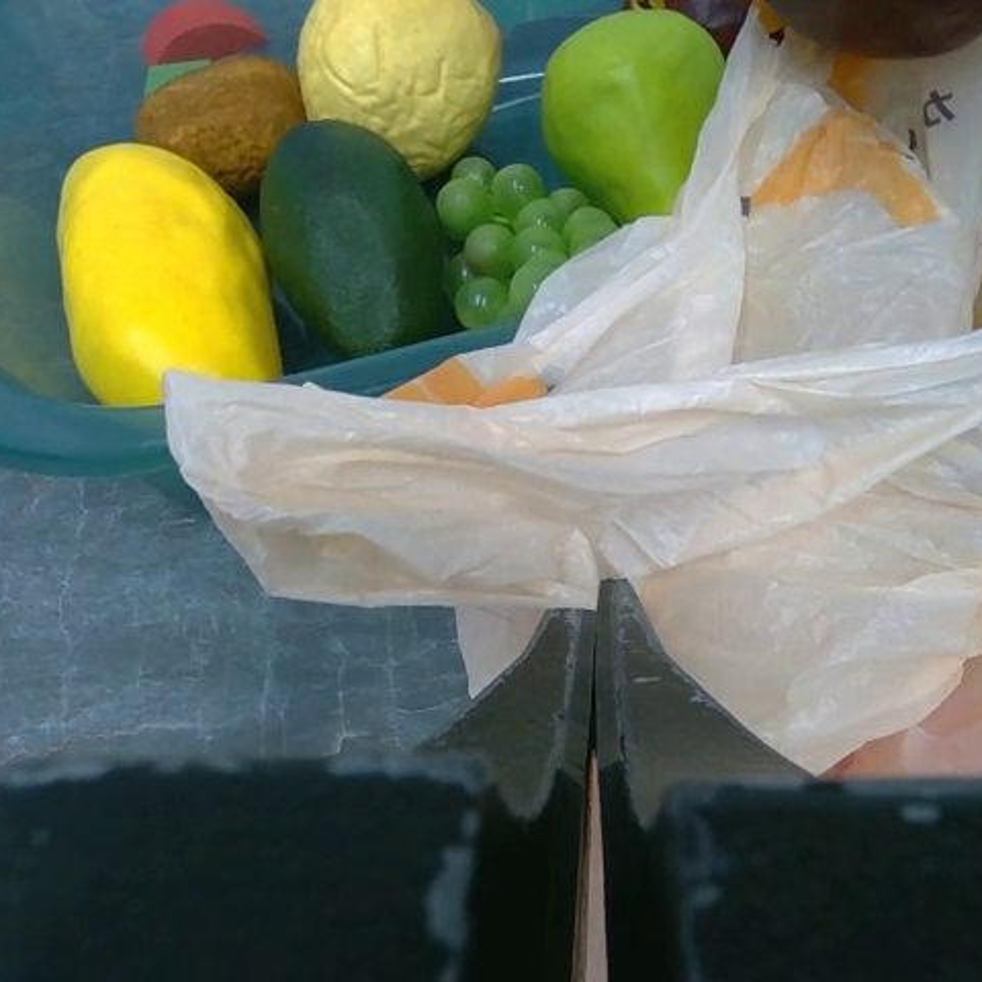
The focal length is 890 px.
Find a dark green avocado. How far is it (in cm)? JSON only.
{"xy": [348, 234], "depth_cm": 27.2}
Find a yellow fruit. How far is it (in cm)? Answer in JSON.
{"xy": [162, 266], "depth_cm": 26.0}
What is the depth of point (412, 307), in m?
0.27
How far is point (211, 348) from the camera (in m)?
0.26
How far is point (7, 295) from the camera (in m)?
0.25
